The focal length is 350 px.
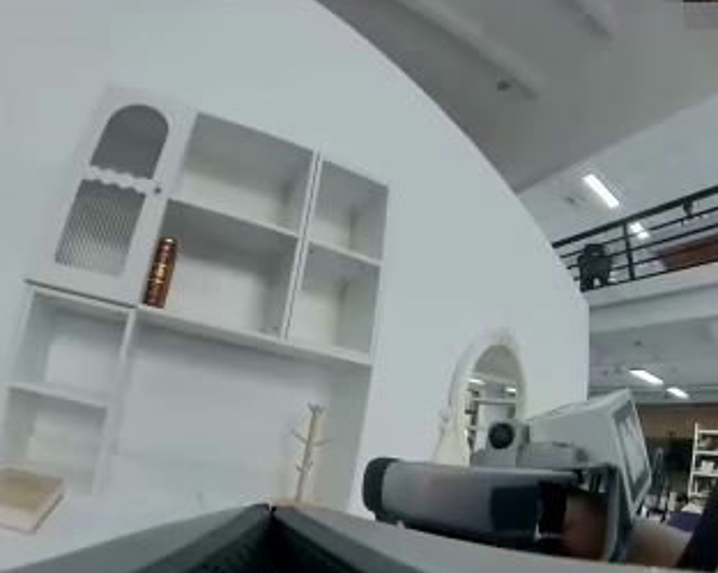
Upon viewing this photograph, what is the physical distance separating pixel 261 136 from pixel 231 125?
101 millimetres

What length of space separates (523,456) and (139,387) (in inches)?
40.91

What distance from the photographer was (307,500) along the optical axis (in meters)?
0.984

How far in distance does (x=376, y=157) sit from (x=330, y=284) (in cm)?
70.0

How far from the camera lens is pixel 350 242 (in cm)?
138.2

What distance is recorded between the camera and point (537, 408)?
1.953 meters

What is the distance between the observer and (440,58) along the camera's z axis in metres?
4.666

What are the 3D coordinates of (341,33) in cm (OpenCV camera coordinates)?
(-2.7, -140.6, 179.0)

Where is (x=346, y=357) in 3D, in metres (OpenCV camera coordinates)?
(-0.033, 0.208, 1.014)

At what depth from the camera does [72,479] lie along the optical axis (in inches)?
25.53

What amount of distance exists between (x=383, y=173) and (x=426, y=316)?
67.5 cm

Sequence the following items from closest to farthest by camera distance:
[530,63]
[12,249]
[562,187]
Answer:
[12,249] < [530,63] < [562,187]

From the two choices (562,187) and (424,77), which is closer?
(424,77)

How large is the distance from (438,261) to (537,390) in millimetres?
1018

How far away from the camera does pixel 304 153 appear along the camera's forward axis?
3.738 ft

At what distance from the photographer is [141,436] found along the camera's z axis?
2.760 ft

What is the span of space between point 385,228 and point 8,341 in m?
1.271

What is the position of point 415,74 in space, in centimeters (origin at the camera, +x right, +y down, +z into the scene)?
(85.9, -286.0, 460.6)

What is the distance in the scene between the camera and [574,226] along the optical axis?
5.652m

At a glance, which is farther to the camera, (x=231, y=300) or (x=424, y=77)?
(x=424, y=77)

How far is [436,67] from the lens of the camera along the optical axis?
4.674 meters

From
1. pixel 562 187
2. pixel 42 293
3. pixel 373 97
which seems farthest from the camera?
pixel 562 187

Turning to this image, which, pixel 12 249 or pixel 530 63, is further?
pixel 530 63
